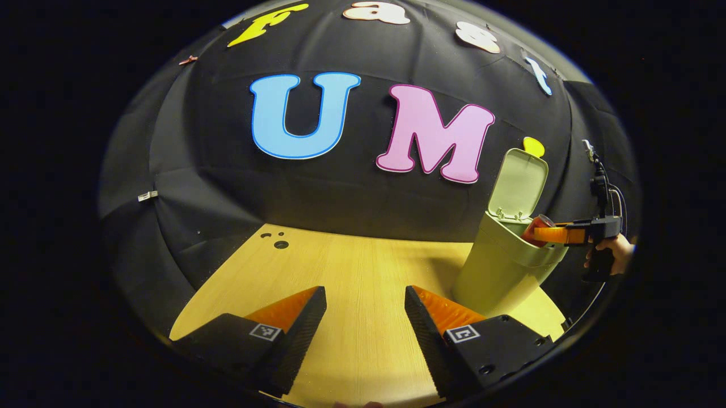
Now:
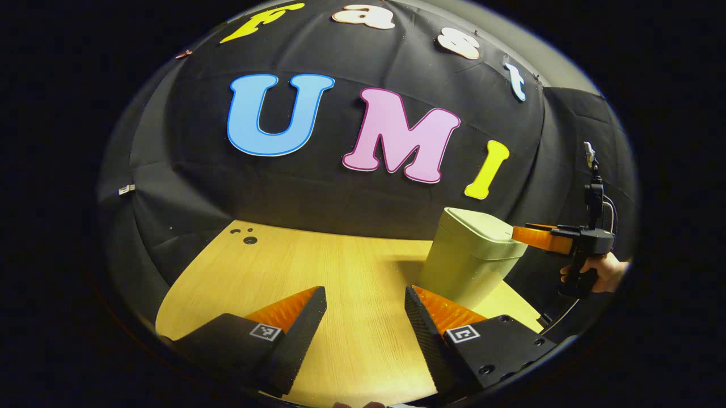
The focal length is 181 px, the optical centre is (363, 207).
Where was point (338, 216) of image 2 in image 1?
[373, 219]
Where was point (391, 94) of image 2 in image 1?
[422, 91]
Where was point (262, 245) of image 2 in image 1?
[294, 249]
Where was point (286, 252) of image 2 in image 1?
[318, 256]
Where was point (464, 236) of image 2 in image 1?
[504, 239]
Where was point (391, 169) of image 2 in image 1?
[427, 169]
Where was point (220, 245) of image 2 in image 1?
[250, 250]
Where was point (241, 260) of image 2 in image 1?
[271, 265]
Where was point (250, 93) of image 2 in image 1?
[273, 94]
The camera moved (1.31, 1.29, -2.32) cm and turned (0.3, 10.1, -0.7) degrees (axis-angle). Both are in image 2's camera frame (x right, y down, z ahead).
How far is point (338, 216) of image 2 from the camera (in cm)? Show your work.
In image 1: (373, 219)
Lens distortion: small
Corrected for the turn = (373, 219) rotated by (-0.3, -10.1, 0.7) degrees = (341, 220)
Disparity in y = 220 − 216 = 4 px, too small to triangulate
Depth by eye ≈ 63.5 cm
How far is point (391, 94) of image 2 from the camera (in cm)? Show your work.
In image 1: (422, 91)
Lens distortion: too large to triangulate
Depth by eye ≈ 43.6 cm
